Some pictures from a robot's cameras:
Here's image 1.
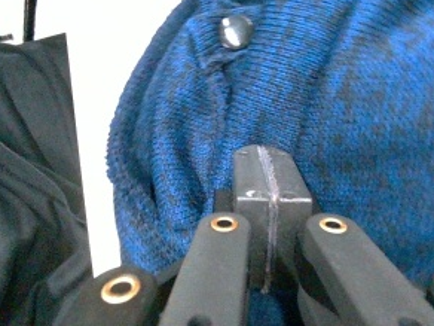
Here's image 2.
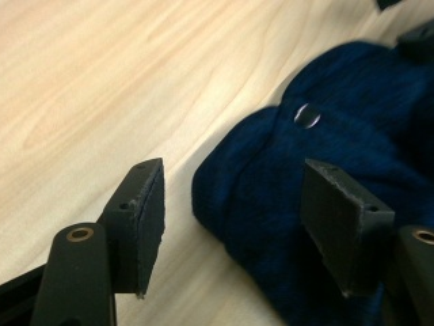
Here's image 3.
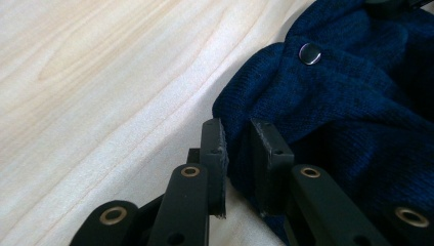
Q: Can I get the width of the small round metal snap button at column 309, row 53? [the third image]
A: 1.1 cm.
